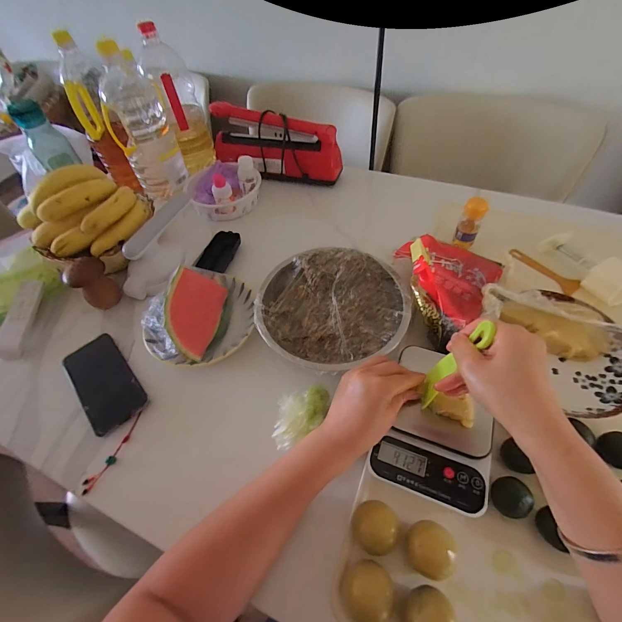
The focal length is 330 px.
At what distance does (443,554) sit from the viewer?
31.7cm

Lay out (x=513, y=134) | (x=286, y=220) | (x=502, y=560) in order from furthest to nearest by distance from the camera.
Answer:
(x=513, y=134) > (x=286, y=220) > (x=502, y=560)

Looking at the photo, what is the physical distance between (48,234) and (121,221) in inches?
4.17

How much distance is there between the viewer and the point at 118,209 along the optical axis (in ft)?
1.760

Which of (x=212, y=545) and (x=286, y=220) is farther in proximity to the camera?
(x=286, y=220)

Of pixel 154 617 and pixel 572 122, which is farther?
pixel 572 122

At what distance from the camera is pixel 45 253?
542 mm

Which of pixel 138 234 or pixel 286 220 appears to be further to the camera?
pixel 286 220

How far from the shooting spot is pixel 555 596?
31.6 centimetres

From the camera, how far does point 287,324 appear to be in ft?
1.565

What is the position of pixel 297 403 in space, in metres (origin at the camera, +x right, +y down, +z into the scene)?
(-0.017, 0.112, 0.396)

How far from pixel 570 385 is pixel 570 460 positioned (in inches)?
9.63

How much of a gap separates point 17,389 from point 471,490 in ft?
2.068

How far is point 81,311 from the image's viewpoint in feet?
1.856

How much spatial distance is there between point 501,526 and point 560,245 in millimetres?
458

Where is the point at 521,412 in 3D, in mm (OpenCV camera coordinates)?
(168, 81, 260)

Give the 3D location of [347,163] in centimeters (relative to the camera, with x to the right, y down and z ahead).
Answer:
(8.6, -35.0, 77.7)

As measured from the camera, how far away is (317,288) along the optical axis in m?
0.489

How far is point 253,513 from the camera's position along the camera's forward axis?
0.314 meters

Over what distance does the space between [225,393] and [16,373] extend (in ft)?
1.068

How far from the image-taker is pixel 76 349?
1.696 ft

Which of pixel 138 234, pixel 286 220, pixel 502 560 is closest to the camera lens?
pixel 502 560

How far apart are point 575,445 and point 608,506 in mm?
39
